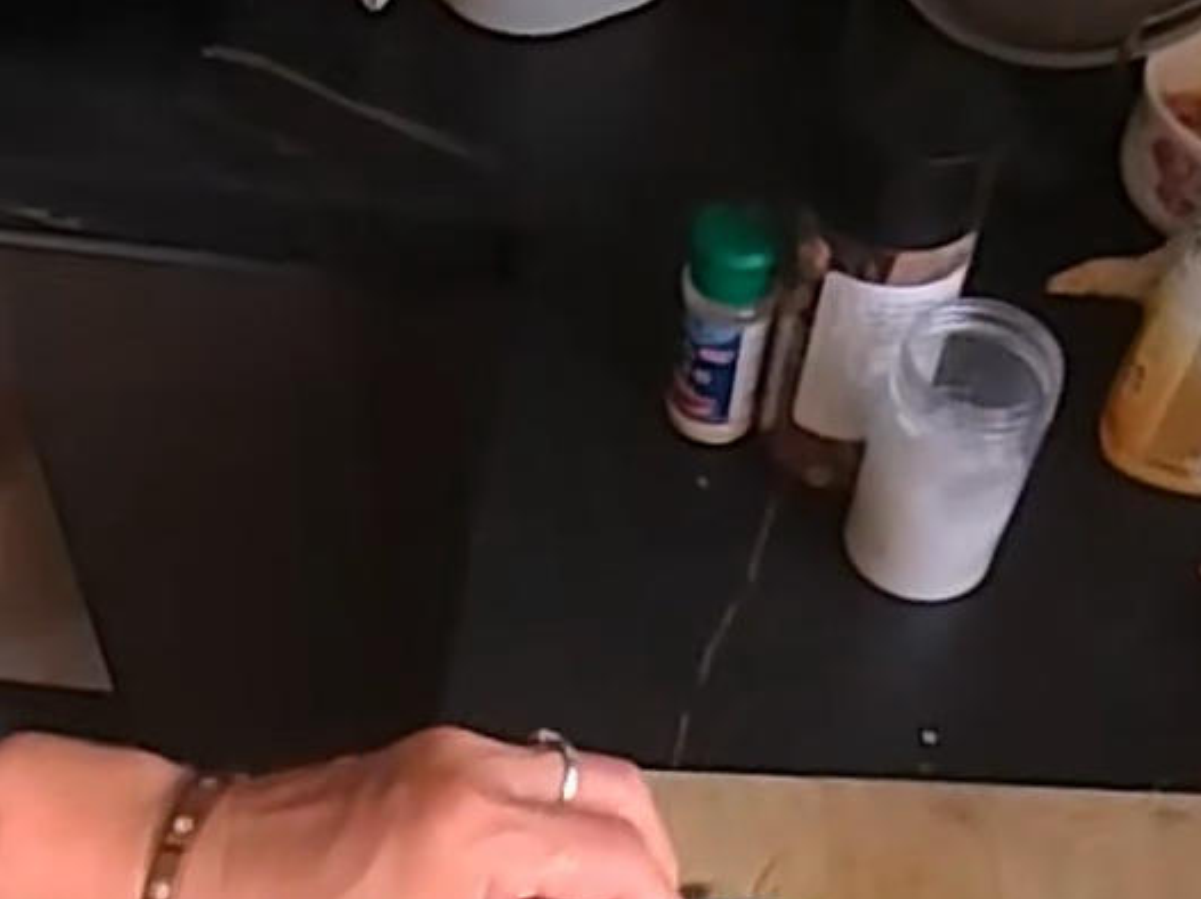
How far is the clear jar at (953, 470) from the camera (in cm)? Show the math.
Edge pixels: (1006, 305), (886, 596)
True size: about 11.8 cm
Apparent size = sqrt((1006 - 886)^2 + (596 - 305)^2) = 315 px
Focal length: about 1630 px
Distance from the camera = focal length * true size / apparent size = 1630 * 11.8 / 315 = 61.1 cm
